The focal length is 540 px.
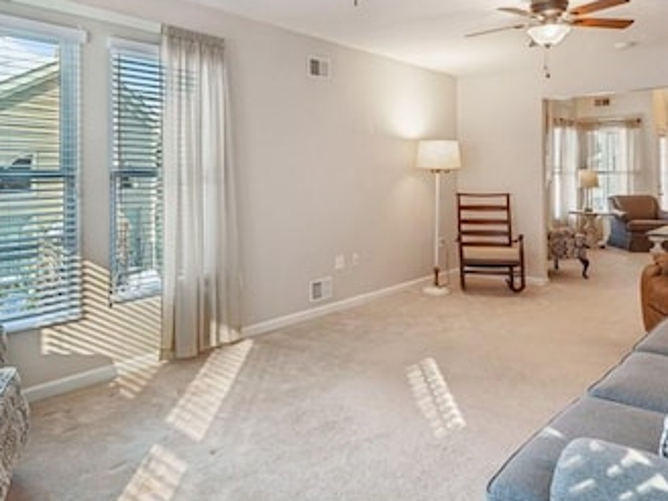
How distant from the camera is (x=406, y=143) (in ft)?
18.9

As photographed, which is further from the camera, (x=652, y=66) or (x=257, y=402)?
(x=652, y=66)

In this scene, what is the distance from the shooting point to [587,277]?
672 cm

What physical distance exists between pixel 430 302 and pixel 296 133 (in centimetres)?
210

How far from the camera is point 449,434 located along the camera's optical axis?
275 cm

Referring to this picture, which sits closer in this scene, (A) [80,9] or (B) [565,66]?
(A) [80,9]

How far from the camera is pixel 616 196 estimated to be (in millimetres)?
9238

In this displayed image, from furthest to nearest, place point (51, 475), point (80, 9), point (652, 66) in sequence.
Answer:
point (652, 66) > point (80, 9) > point (51, 475)

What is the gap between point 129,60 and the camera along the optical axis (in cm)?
318

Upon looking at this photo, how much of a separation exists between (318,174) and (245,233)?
3.14ft

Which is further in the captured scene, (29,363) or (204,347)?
(204,347)

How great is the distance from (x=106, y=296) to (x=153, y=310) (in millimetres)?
369

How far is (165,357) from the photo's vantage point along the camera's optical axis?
11.7 feet

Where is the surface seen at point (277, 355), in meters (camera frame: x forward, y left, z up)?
(3.80, 0.40, -0.69)

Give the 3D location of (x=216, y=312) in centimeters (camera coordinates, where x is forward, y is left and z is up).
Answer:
(380, 83, -41)

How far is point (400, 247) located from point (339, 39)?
2.24 m

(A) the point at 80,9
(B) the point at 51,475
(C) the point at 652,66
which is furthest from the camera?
(C) the point at 652,66

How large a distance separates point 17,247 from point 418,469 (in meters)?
2.26

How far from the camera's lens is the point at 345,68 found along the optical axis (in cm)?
485

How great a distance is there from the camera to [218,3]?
11.6 ft

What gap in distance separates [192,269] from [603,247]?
7.78 m

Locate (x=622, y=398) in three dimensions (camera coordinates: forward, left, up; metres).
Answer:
(2.06, -0.96, -0.48)

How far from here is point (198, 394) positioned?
10.2 feet
